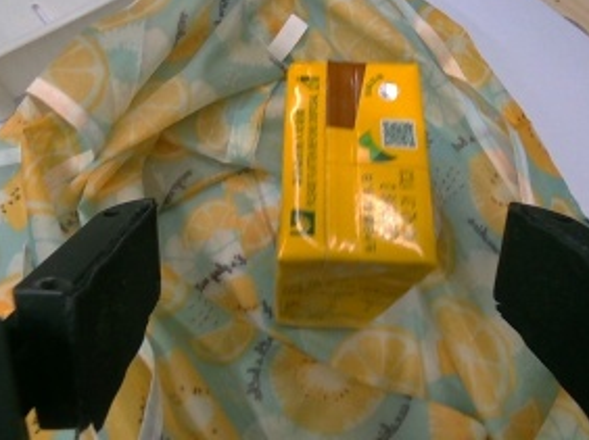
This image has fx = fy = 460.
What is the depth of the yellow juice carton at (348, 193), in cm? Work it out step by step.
True size ≈ 3.9 cm
Endpoints: (283, 193), (431, 193)
Size in the image = 431 - 283 = 148 px
Distance = focal length * true size / size in the image = 460 * 3.9 / 148 = 12.1 cm
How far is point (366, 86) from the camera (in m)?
0.134
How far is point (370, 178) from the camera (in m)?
0.121
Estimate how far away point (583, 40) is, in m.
0.294
